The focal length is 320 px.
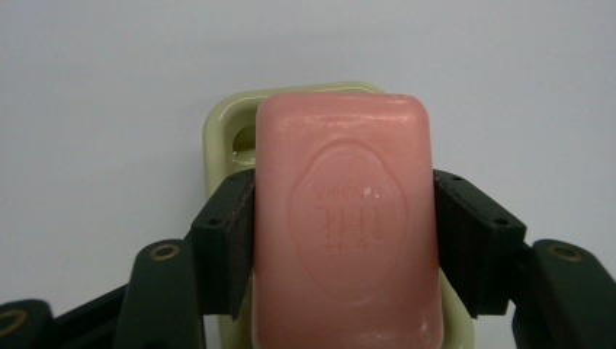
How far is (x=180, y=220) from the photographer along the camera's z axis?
0.465ft

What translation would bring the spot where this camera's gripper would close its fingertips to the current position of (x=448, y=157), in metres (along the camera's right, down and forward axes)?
(0.065, -0.017, 0.054)

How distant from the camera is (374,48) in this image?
7.51 inches

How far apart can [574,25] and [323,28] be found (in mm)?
176

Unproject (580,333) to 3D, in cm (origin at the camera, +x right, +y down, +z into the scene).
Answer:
(4.1, 2.4, 4.7)

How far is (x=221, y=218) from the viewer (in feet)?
0.230

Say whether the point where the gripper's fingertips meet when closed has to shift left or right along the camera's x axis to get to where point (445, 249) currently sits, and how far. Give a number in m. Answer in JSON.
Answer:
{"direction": "right", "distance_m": 0.027}

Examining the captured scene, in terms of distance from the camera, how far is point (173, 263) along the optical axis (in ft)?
0.204

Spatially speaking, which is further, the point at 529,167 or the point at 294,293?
the point at 529,167

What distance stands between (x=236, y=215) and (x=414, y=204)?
0.150 ft

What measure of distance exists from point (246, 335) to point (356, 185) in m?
0.051

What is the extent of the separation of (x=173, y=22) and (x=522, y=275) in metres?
0.203

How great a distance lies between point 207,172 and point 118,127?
0.070 metres

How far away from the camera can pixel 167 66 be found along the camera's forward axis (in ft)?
0.563

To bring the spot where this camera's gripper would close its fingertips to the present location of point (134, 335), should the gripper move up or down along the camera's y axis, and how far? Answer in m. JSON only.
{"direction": "down", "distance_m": 0.016}

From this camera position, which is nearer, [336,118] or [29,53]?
[336,118]

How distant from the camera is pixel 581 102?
0.626 feet

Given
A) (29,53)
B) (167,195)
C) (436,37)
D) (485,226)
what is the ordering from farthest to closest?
(436,37)
(29,53)
(167,195)
(485,226)

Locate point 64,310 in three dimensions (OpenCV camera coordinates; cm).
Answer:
(-9.7, 5.4, 12.4)

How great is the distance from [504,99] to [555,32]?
76mm

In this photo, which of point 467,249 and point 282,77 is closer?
point 467,249

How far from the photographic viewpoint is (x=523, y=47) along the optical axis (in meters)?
0.204

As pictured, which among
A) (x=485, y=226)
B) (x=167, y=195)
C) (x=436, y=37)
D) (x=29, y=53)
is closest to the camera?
(x=485, y=226)

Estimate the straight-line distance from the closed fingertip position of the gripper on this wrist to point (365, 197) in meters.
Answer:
0.033

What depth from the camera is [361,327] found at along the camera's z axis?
0.251 ft

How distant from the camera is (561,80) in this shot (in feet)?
0.643

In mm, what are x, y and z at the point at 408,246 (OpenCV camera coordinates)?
(26, 18, 81)
